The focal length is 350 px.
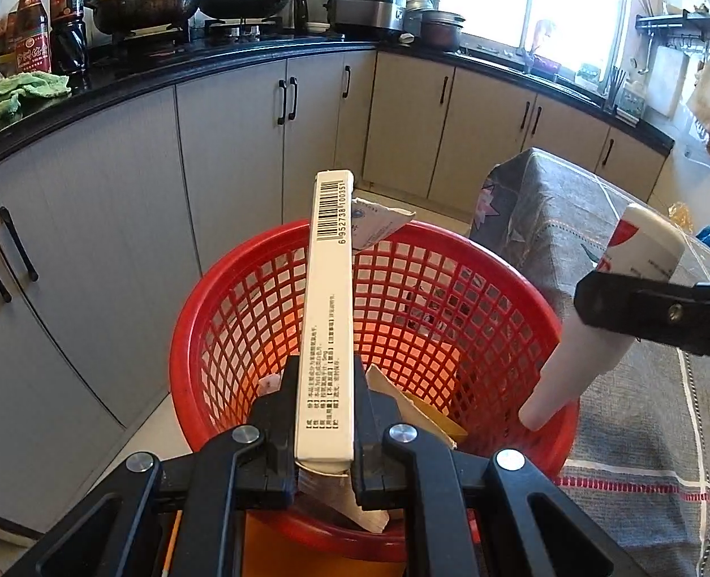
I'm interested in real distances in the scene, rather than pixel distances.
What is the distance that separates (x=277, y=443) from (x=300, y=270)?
0.556 ft

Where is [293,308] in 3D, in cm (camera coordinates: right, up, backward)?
(-4.4, -1.4, -24.5)

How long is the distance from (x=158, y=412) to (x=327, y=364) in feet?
2.888

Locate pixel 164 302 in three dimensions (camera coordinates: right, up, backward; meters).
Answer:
(-0.420, -0.035, -0.686)

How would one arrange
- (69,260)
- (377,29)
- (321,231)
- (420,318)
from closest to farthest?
1. (321,231)
2. (420,318)
3. (69,260)
4. (377,29)

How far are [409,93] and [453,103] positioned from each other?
201mm

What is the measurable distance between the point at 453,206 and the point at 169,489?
1720mm

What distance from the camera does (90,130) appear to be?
0.362 meters

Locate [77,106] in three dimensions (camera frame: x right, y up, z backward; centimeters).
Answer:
(-38.1, 25.3, -31.5)

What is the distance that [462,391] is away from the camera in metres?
0.246

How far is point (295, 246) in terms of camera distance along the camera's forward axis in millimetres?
223

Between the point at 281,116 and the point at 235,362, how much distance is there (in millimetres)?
833

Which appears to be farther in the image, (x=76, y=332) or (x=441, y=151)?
(x=441, y=151)

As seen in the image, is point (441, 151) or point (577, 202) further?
point (441, 151)

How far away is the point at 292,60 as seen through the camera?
30.79 inches

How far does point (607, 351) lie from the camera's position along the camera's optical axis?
0.099 m

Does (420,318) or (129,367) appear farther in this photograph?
(129,367)

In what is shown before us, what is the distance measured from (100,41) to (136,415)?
3.219 feet

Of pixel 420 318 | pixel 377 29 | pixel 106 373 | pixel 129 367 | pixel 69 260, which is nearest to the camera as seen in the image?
pixel 420 318

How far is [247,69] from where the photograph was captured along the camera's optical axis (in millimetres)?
639

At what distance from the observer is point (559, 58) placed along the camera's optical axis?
137.0 cm

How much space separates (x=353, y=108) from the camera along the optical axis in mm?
1299

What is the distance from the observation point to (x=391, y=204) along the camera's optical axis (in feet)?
5.612
